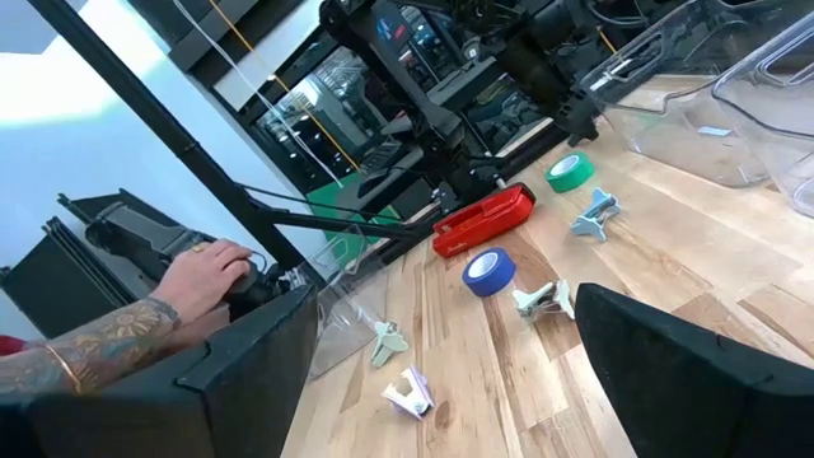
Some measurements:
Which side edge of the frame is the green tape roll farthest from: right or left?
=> Left
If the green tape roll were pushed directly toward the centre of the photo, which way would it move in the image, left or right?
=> Left
